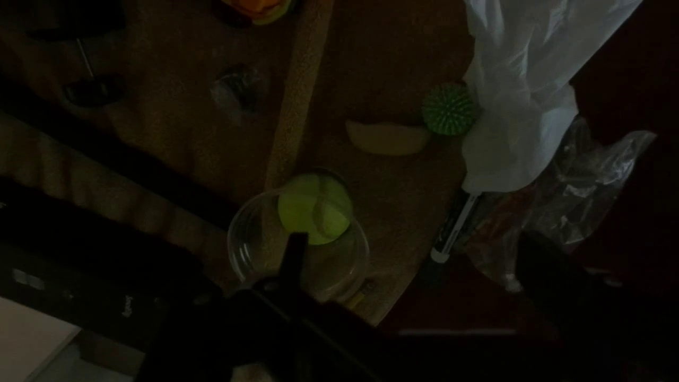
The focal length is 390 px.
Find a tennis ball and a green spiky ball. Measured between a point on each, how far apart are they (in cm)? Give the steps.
Tennis ball: at (314, 202), depth ~ 29.6 cm
Green spiky ball: at (449, 107), depth ~ 27.7 cm
Difference across the image ~ 11.8 cm
Depth difference = 29.6 - 27.7 = 1.9 cm
Distance = sqrt(difference across the image**2 + depth difference**2) = sqrt(11.8**2 + 1.9**2) = 12.0 cm
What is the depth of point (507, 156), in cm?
28.0
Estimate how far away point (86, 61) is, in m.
0.31
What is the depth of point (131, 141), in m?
0.35
